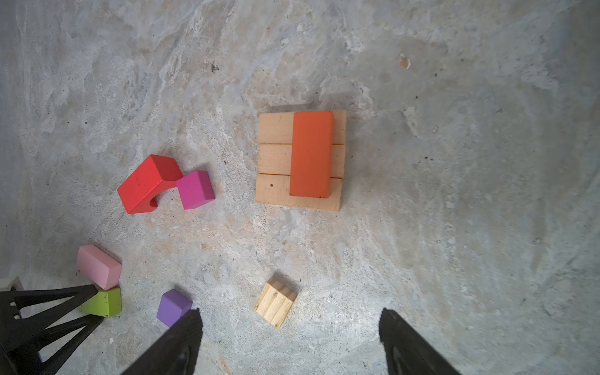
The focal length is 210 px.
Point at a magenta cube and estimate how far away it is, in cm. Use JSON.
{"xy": [194, 188], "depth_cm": 21.0}
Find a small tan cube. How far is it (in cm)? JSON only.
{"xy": [278, 297], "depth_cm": 18.8}
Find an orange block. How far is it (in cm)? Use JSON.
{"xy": [313, 124], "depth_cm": 15.7}
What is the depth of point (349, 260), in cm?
18.1
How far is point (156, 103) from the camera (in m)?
0.241
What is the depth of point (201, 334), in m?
0.094
